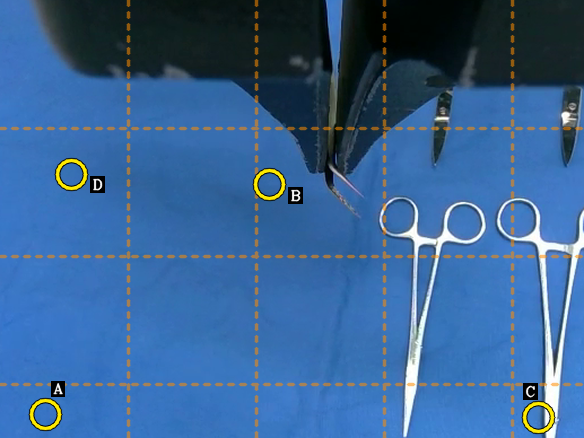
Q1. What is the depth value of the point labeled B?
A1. Roughly 35.9 centimeters.

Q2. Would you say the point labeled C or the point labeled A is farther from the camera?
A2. The more distant is the point labeled A.

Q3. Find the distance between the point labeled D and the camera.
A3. Somewhere near 43.1 centimeters.

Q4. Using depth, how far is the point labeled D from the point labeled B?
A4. I'd say 20.6 centimeters.

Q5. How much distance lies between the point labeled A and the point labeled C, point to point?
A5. roughly 35.1 centimeters

